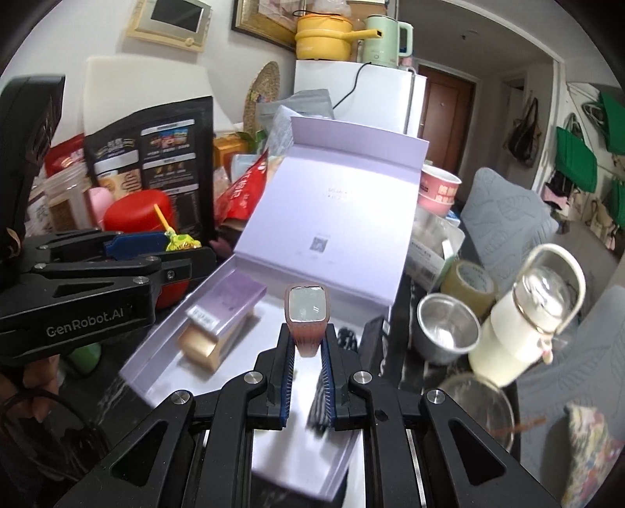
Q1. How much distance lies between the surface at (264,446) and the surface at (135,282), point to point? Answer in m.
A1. Just about 0.201 m.

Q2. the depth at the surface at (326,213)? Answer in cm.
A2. About 32.0 cm.

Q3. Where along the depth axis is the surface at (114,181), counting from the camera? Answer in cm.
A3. It's about 26.6 cm away.

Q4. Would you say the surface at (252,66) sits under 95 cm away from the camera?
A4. yes

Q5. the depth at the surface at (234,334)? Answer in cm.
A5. About 26.6 cm.

